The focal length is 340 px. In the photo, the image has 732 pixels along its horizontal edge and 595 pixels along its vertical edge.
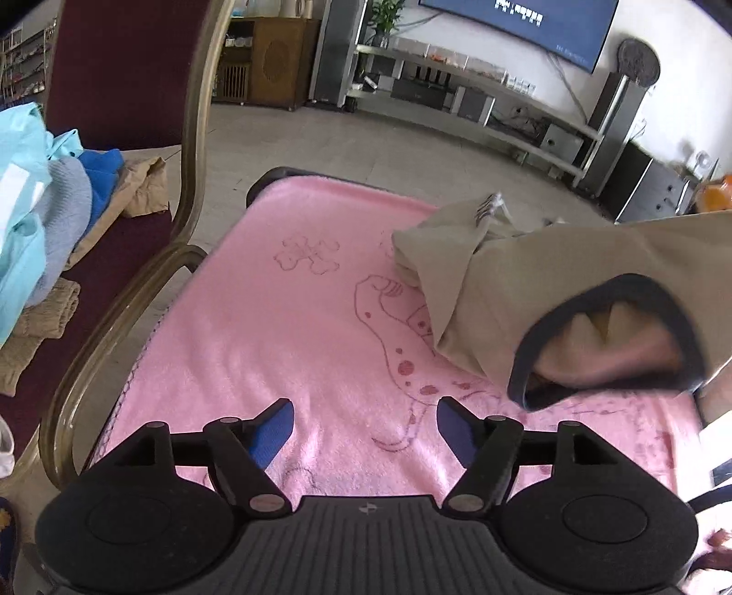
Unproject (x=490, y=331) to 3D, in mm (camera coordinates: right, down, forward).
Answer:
(96, 7, 259)

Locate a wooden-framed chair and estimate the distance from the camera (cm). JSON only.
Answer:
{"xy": [137, 284], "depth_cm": 25.2}

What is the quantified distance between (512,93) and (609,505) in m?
2.16

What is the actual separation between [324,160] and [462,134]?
3.499 feet

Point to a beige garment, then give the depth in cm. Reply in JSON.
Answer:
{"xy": [540, 284], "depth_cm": 24.5}

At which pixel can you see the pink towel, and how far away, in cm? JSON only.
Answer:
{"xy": [293, 330], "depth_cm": 27.6}

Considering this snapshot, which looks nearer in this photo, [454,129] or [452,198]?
[452,198]

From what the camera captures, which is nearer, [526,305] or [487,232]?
[526,305]

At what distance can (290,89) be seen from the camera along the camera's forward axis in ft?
5.28

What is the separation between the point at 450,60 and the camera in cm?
151.5

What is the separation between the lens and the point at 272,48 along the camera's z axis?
4.621 feet

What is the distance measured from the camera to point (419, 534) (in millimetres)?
50

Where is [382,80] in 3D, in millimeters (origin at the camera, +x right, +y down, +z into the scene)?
(77, -1473, 1687)

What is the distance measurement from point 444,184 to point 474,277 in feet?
4.30

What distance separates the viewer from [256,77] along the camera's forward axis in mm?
1548

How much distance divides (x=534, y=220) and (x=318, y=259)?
1406mm

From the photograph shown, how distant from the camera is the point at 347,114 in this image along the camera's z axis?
181.4 cm

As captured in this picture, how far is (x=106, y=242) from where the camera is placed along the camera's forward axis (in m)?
0.23

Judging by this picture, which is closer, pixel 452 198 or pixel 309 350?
pixel 309 350

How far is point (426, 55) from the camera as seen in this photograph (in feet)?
5.00
